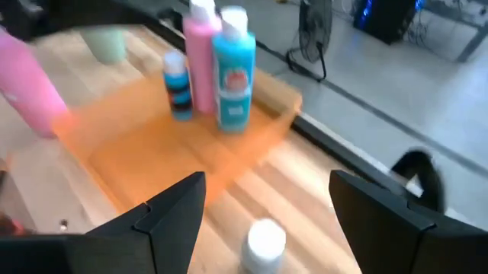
Find the mint-green cup located at (102, 37) in the image. Is the pink bottle located at (202, 25) to the right or left of it?
(A) right
(B) left
=> A
Which lies at a smaller distance from the gripper's fingertips, the teal bottle located at (234, 42) or the translucent orange tray located at (139, 149)?
(A) the translucent orange tray
(B) the teal bottle
=> B
The mint-green cup located at (102, 37) doesn't move, so does the pink bottle located at (202, 25) have to travel farther from the camera or closer to the camera to get to it?
(A) closer
(B) farther
=> B
